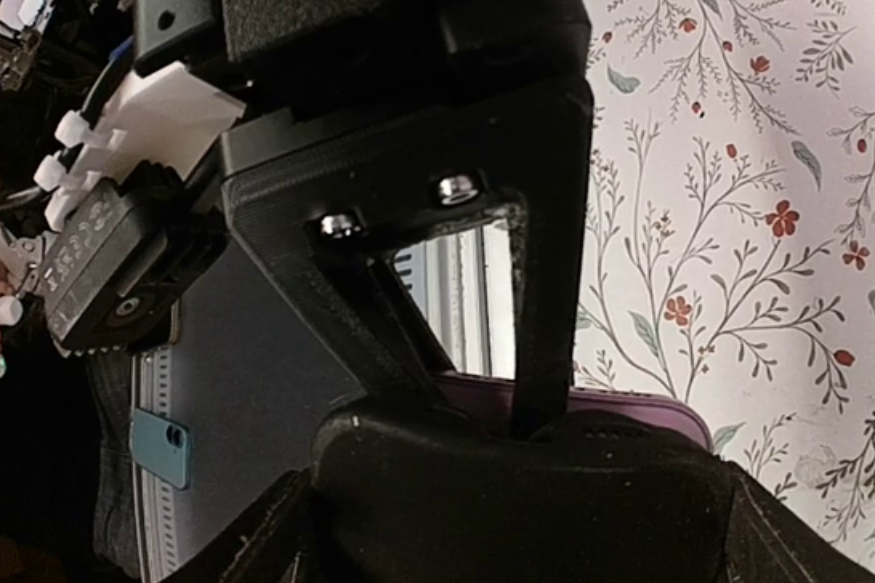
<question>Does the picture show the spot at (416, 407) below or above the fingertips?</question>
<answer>above</answer>
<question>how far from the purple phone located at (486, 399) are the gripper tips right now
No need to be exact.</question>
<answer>2 cm</answer>
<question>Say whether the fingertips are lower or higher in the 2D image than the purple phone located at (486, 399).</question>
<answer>lower</answer>
